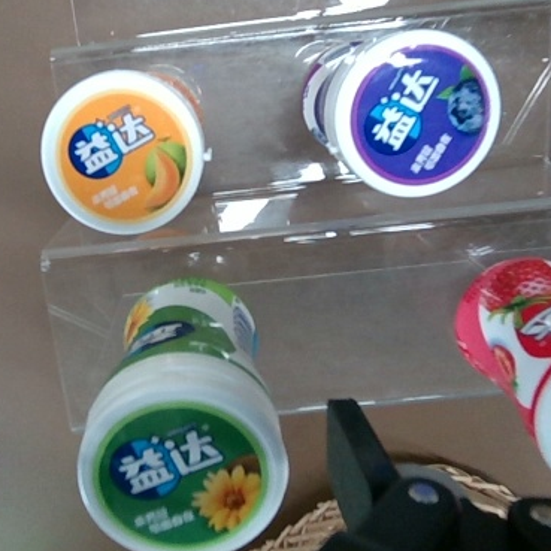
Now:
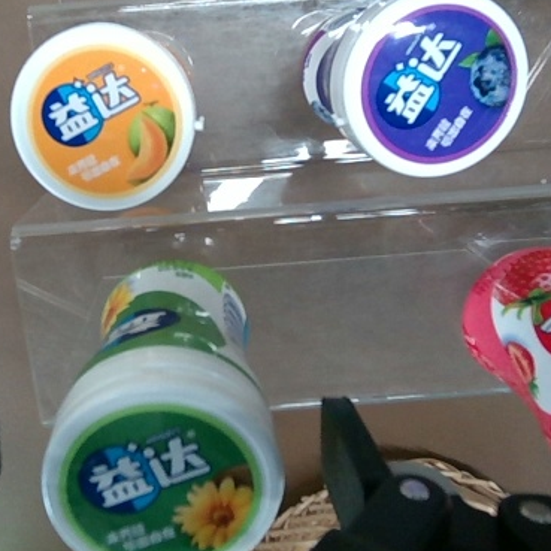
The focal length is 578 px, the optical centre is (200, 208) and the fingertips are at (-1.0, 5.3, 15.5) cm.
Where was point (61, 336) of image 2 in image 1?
[87, 349]
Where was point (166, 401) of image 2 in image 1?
[183, 399]
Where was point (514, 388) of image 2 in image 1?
[502, 388]
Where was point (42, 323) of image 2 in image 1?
[70, 337]
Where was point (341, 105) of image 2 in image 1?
[333, 135]
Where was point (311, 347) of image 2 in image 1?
[316, 354]
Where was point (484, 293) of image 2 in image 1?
[473, 301]
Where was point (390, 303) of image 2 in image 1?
[388, 312]
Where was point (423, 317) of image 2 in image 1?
[418, 324]
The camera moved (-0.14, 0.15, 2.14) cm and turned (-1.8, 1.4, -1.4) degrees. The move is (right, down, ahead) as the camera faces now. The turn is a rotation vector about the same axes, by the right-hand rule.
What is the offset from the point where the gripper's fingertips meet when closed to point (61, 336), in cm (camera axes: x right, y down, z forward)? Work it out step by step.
In image 1: (87, 349)
Lens distortion: small
Without the rotation = (87, 349) rotated by (1.8, -1.4, 1.4) degrees = (70, 328)
Shift in x = 70 - 61 = 9 px, too small to triangulate
Estimated depth ≈ 20.9 cm
Right of the camera = (x - centre x) * depth / focal length = (61 - 200) * 20.9 / 578 = -5.0 cm
Down from the camera = (y - centre y) * depth / focal length = (336 - 208) * 20.9 / 578 = 4.6 cm
Offset = (right, down, depth) - fingertips = (-5.0, 4.6, 20.9) - (-1.0, 5.3, 15.5) = (-4.0, -0.7, 5.4) cm
Between the fingers? no
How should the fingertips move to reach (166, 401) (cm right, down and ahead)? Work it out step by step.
In image 1: (183, 399)
Lens distortion: small
Without the rotation = (183, 399) rotated by (1.8, -1.4, 1.4) degrees = (165, 379)
Shift in y = 379 - 401 = -22 px
Pixels from centre = 379 - 208 = 171 px
Depth = (focal length * move down - pixels from centre * move ahead) / shift = (578 * 0.15 - 171 * 2.14) / (-22) = (86.7 - 365.94) / (-22) = -279.24 / (-22) = 12.7 cm
Right of the camera = (x - centre x) * depth / focal length = (166 - 200) * 12.7 / 578 = -0.7 cm
Down from the camera = (y - centre y) * depth / focal length = (401 - 208) * 12.7 / 578 = 4.2 cm
Offset = (right, down, depth) - fingertips = (-0.7, 4.2, 12.7) - (-1.0, 5.3, 15.5) = (0.3, -1.1, -2.8) cm
Between the fingers? maybe
